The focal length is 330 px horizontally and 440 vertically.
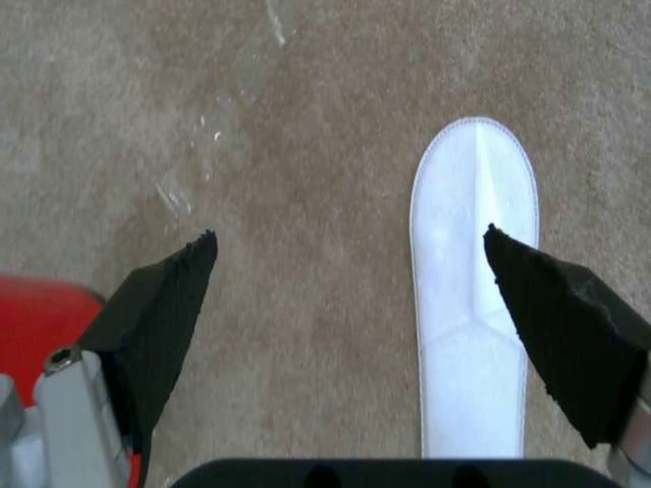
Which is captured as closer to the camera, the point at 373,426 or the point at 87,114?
the point at 373,426

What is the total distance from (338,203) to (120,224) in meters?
0.259

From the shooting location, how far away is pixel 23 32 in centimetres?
42.6

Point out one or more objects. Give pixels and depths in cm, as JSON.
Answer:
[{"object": "slipper", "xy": [475, 285], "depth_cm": 30.7}]

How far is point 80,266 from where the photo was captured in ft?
1.283

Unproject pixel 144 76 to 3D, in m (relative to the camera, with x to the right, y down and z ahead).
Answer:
(-0.220, -0.151, 0.389)

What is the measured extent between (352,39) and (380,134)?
85 mm

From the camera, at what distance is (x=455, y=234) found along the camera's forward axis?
313 millimetres

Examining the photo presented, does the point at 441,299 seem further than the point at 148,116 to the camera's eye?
No

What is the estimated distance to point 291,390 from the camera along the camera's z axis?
0.346m

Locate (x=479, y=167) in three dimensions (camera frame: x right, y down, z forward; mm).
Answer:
(144, -56, 312)

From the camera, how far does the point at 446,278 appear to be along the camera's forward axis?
1.026ft

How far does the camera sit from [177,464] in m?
0.367

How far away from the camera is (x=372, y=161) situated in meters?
0.338

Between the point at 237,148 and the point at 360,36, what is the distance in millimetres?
160

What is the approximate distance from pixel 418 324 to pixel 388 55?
209 millimetres

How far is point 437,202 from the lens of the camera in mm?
319
